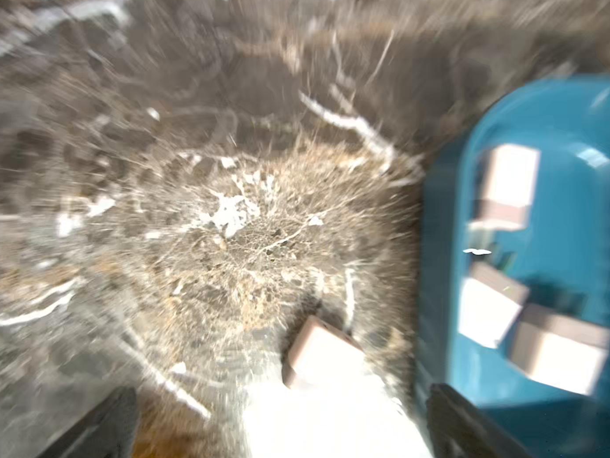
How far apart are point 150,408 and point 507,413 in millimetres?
268

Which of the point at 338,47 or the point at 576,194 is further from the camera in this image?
the point at 576,194

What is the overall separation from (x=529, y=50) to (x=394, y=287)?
0.186 metres

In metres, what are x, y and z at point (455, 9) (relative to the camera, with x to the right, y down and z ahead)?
(0.105, -0.145, 0.221)

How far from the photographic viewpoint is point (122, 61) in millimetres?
196

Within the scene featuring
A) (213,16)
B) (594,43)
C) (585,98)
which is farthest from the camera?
(594,43)

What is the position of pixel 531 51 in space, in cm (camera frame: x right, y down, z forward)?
(16.1, -11.9, 22.9)

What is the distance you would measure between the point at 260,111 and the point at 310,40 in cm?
5.8

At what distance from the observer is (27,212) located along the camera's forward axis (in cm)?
19.2

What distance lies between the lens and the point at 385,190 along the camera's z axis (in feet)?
0.728

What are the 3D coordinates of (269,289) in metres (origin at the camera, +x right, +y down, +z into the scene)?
(-0.027, 0.042, 0.215)

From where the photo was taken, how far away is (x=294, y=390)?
0.221 meters

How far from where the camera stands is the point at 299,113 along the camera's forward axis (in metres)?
0.213

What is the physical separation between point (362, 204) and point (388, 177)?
2.6 cm

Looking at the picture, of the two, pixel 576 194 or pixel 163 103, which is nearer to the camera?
pixel 163 103

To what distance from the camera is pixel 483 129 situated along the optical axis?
6.19 inches

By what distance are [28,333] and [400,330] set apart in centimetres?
27.2

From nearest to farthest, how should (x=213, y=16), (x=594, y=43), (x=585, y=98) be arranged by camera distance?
(x=585, y=98)
(x=213, y=16)
(x=594, y=43)

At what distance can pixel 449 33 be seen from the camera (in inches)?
8.71

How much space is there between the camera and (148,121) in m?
0.200

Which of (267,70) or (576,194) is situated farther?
(576,194)

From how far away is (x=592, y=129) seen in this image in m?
0.218

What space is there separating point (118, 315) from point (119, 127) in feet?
0.411
